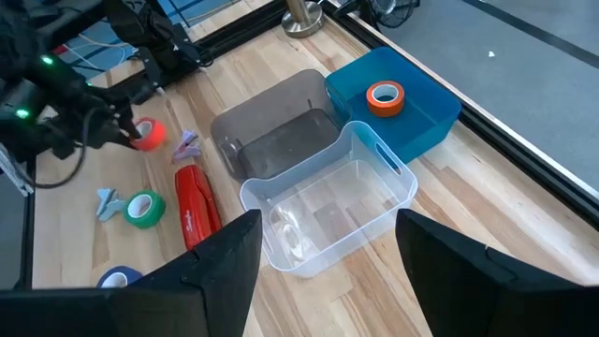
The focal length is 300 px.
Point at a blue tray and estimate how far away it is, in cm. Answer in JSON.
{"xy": [425, 115], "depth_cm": 49.2}
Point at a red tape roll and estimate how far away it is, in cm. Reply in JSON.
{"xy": [153, 130], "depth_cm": 54.4}
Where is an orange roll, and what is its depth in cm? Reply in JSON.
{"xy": [386, 95], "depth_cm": 52.2}
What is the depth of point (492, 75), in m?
1.582
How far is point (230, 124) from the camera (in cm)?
49.7
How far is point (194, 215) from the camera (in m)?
0.424
